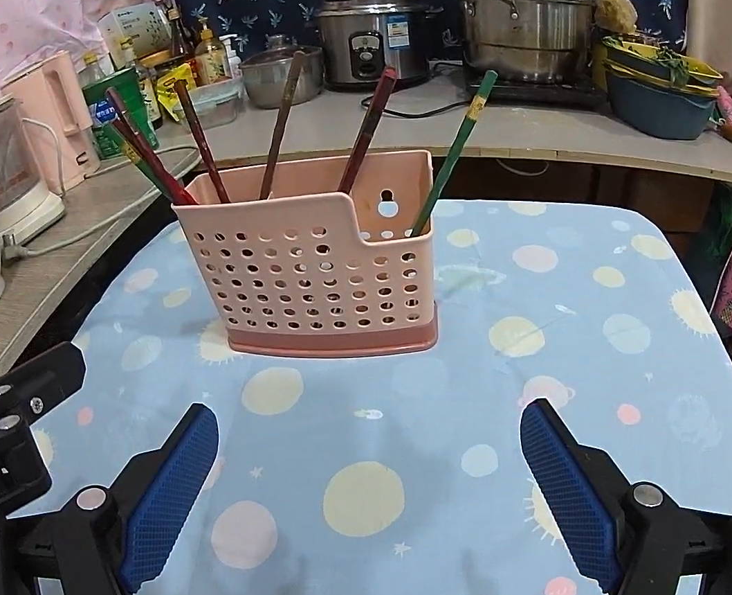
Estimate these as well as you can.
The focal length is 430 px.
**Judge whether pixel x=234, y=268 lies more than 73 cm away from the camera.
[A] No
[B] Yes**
[A] No

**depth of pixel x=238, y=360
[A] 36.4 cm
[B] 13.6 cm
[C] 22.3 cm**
[A] 36.4 cm

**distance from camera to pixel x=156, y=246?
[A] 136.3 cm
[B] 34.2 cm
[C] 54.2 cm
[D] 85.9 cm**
[C] 54.2 cm

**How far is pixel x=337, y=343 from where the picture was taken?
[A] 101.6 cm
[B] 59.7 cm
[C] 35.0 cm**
[C] 35.0 cm

